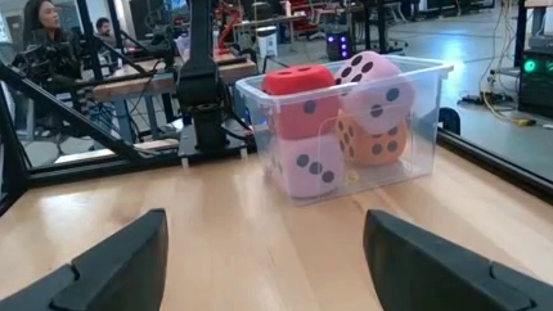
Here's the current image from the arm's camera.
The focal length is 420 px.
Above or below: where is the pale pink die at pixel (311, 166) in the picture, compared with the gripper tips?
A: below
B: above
B: above
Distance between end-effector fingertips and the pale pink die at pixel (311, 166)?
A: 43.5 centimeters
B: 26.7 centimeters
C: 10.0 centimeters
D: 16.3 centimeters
A: 43.5 centimeters
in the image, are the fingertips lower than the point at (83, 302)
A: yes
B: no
B: no
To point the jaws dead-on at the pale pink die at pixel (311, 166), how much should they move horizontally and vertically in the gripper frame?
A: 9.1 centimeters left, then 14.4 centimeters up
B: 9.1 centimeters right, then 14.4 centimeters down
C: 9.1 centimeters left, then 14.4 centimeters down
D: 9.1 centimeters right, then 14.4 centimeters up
B: 9.1 centimeters right, then 14.4 centimeters down
